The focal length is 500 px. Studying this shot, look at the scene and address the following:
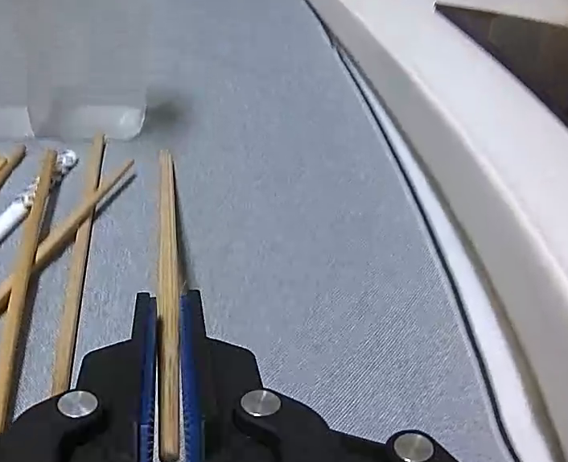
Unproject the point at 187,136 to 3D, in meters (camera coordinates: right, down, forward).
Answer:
(-0.064, -0.063, 0.320)

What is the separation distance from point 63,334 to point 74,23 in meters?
0.19

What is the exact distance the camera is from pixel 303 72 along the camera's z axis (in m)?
0.40

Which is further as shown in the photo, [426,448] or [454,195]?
[454,195]

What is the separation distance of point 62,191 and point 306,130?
0.17 metres

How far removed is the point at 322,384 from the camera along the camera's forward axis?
20.0cm

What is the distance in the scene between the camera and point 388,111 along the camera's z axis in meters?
0.36

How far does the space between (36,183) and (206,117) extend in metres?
0.13

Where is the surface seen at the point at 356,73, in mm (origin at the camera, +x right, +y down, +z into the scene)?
(65, -131, 404)

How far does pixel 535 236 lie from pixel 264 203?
14.9 centimetres

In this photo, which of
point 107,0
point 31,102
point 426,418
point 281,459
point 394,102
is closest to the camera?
point 281,459

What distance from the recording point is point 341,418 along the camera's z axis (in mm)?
189

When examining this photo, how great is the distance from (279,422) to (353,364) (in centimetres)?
13.5

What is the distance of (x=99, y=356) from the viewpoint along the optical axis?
9.3 cm

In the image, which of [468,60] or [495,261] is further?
[468,60]

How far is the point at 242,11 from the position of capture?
502mm

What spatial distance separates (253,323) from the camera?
0.22m

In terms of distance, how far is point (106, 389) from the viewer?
8.4 cm

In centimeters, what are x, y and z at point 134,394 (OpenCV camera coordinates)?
(-2.6, 3.0, 8.4)

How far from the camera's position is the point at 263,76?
1.286ft

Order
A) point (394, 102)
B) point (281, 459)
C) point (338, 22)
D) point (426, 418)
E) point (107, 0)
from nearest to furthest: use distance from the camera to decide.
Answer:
1. point (281, 459)
2. point (426, 418)
3. point (107, 0)
4. point (394, 102)
5. point (338, 22)

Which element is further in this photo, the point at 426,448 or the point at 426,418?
the point at 426,418

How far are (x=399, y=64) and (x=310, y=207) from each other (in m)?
0.12
